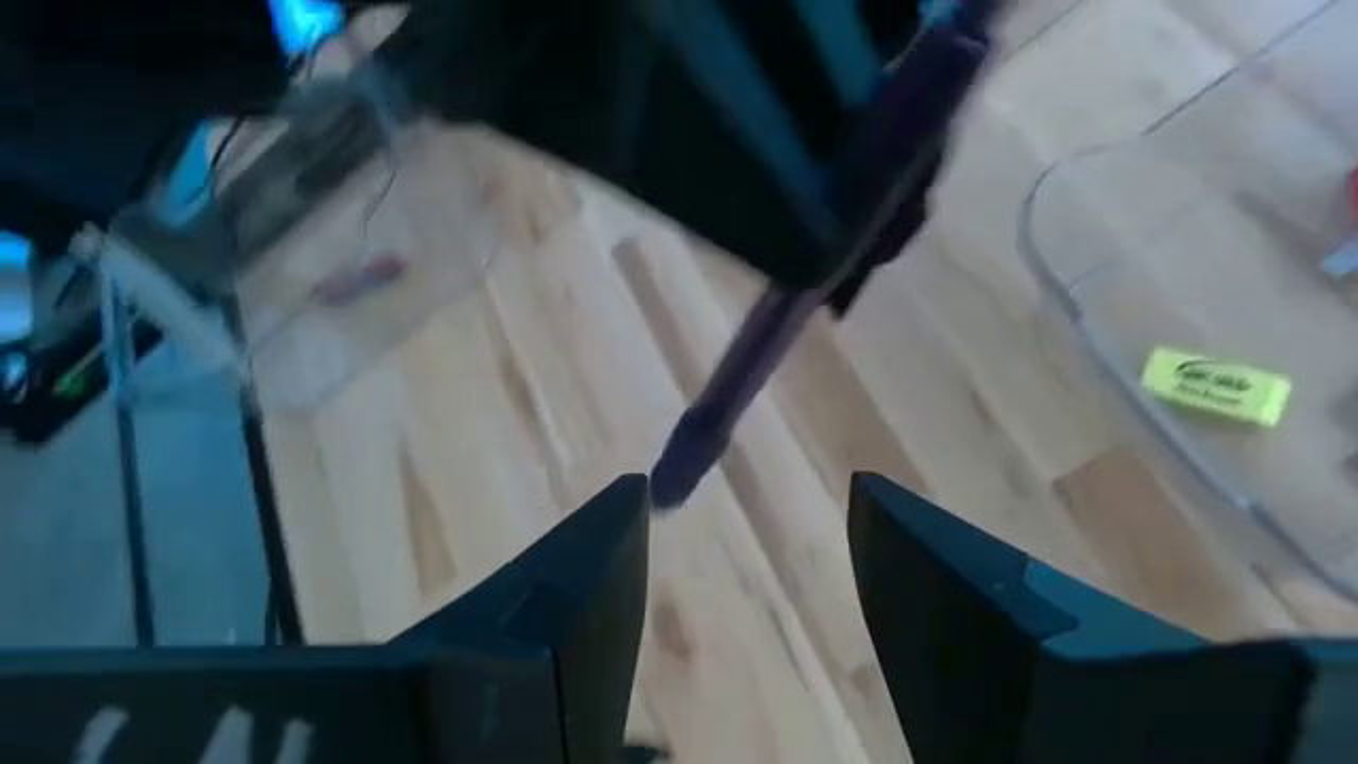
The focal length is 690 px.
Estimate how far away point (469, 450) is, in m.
0.441
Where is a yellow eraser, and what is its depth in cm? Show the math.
Position in the image: (1223, 389)
Opposite edges: (1209, 410), (1221, 361)
Size in the image = √((1221 − 1209)² + (410 − 361)²) = 50 px
True size ≈ 2.1 cm
Depth = focal length × true size / size in the image = 690 × 2.1 / 50 = 29.0 cm
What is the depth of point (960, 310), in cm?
33.9
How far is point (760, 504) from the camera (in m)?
0.357
